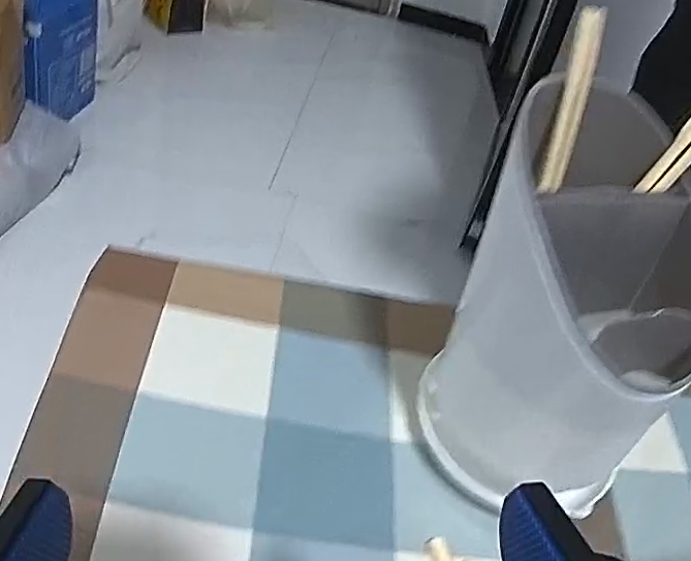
The point at (19, 78) has a depth from the camera of 95.2 cm.
Along the camera's viewing axis, the point at (341, 111) is 158.3 cm out.
The point at (312, 111) is at a depth of 153.8 cm.
Of the two, the point at (407, 488) and the point at (376, 86), the one nearest the camera is the point at (407, 488).
